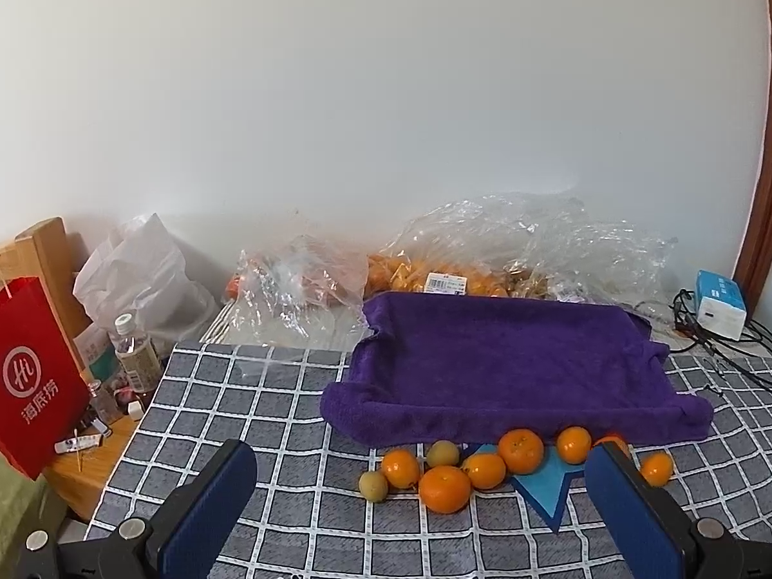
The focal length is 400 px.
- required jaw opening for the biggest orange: 41 mm.
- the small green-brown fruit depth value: 294 mm.
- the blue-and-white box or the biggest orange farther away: The blue-and-white box.
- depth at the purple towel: 441 mm.
